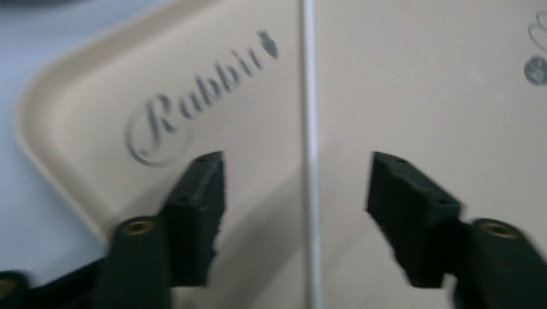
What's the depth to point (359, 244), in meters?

0.137 m.

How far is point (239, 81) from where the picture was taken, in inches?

6.3 in.

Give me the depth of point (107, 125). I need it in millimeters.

138 mm.

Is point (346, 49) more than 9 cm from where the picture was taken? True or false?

True.

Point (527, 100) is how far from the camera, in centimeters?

19.6 cm.

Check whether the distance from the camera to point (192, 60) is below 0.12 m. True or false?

False.

